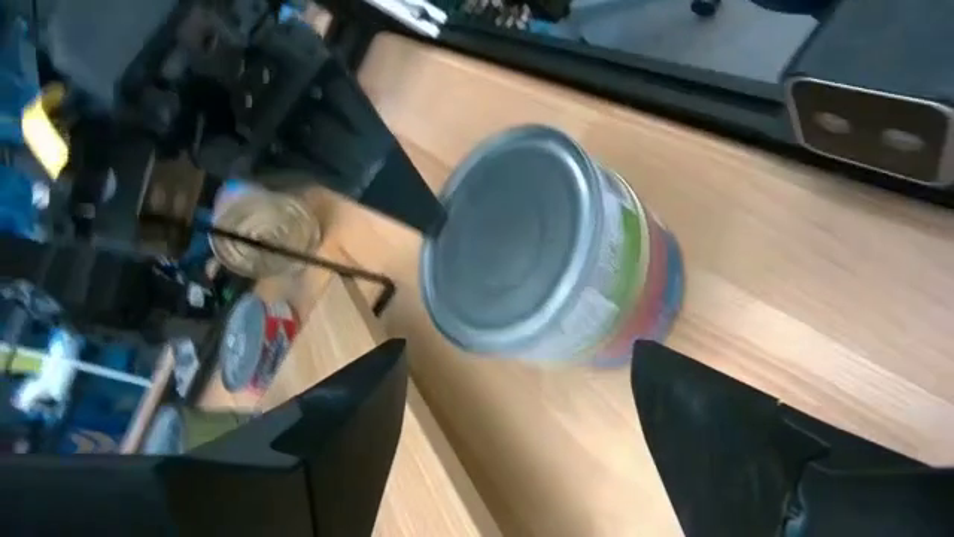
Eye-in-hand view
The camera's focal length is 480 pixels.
Prompt: Should the end effector go left or right so it's aligned with the tin at (260,330)?
Response: left

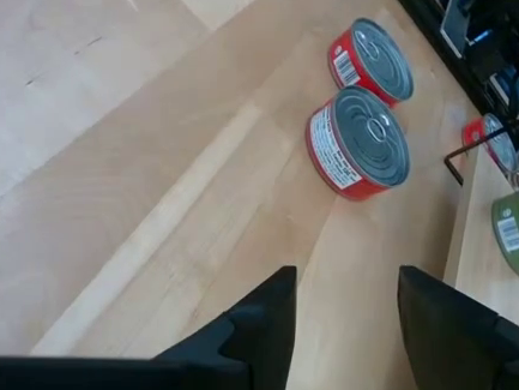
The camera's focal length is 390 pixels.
Prompt: Should the end effector go left or right so it's aligned with the lid at (369,131)?
Response: right

